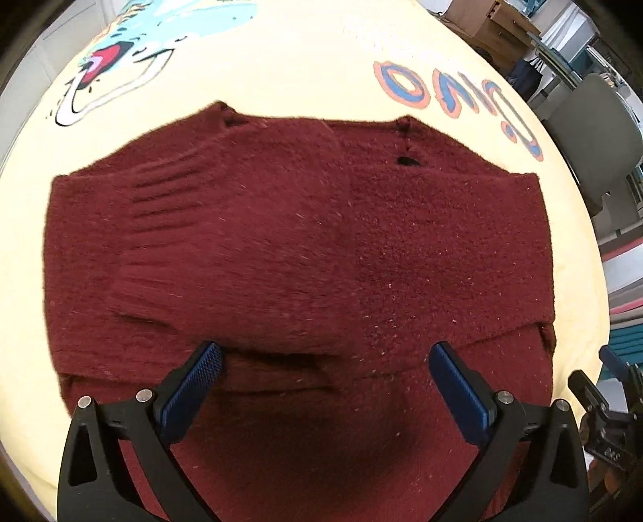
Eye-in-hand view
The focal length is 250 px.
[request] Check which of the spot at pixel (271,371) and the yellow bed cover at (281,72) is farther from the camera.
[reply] yellow bed cover at (281,72)
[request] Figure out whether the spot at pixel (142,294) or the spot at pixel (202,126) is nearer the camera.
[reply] spot at pixel (142,294)
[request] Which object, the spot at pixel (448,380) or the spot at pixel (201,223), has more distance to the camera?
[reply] spot at pixel (201,223)
